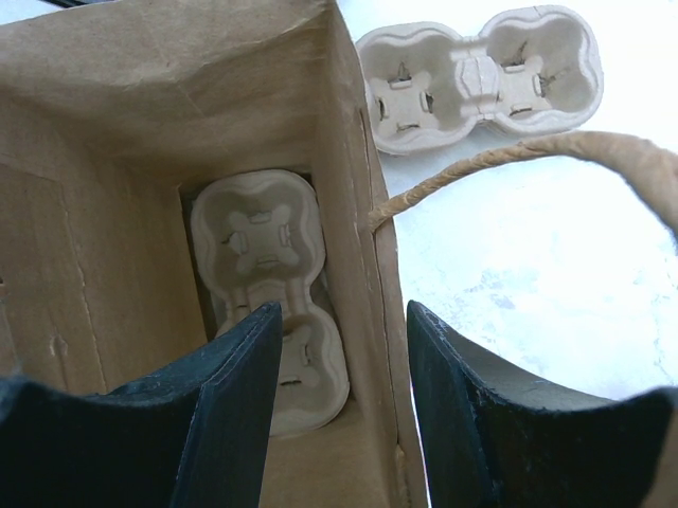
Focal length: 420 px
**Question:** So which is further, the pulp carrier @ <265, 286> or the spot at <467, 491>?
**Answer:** That would be the pulp carrier @ <265, 286>.

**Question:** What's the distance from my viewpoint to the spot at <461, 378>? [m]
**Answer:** 0.081 metres.

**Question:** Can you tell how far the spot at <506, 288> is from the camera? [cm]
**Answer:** Looks like 40.2 centimetres.

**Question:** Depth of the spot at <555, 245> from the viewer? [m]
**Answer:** Depth: 0.407 metres.

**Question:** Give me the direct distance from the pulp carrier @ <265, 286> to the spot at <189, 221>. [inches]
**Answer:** Close to 3.4 inches.

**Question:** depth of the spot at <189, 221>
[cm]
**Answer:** 35.5 centimetres or so.

